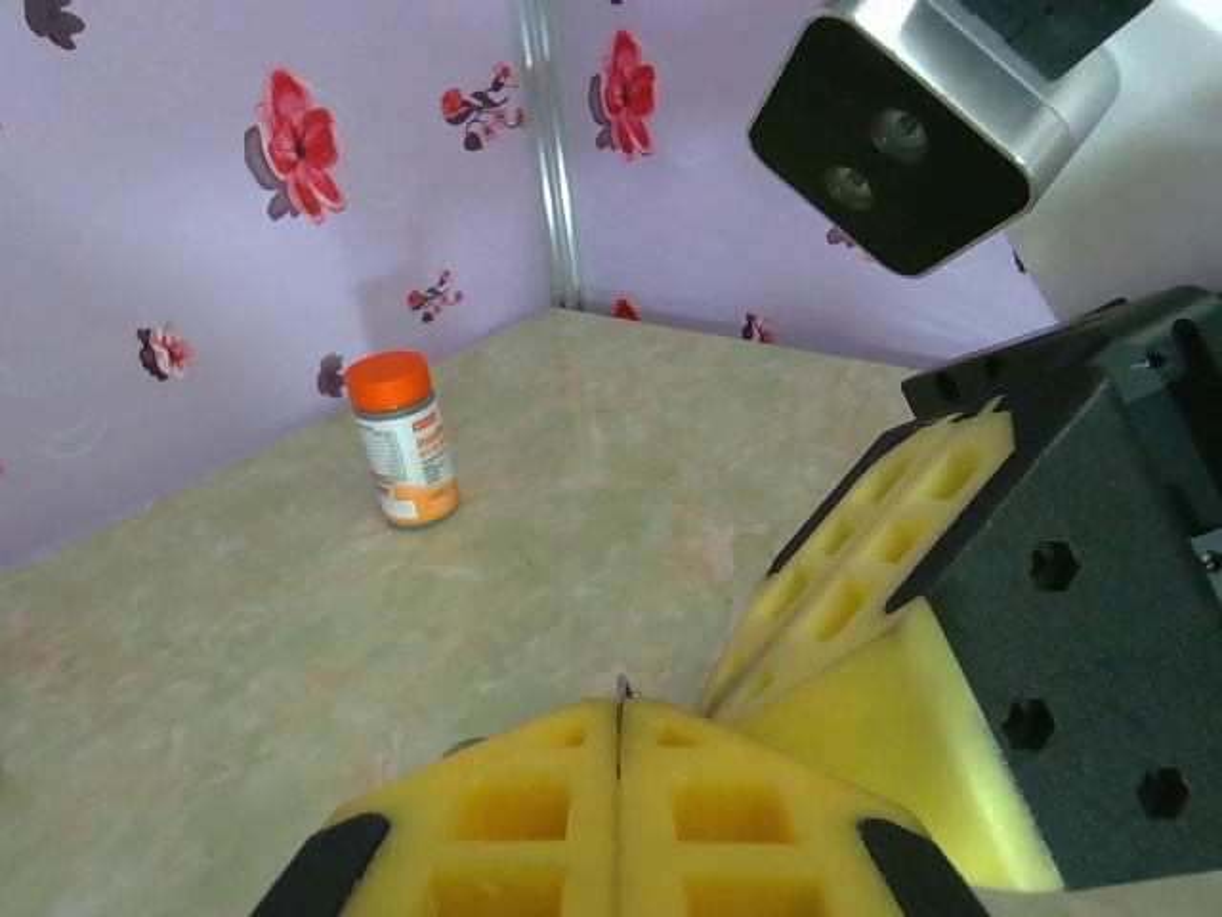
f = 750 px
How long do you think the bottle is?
approx. 11.4 centimeters
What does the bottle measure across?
approx. 5.0 centimeters
